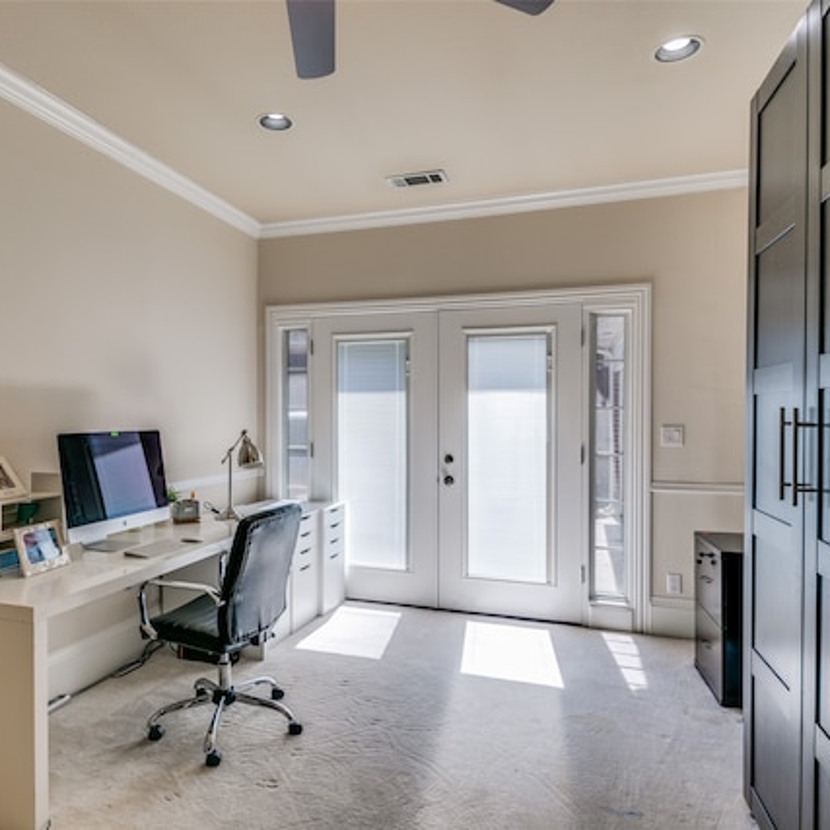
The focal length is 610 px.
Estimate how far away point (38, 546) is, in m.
2.35
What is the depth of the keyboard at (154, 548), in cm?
272.1
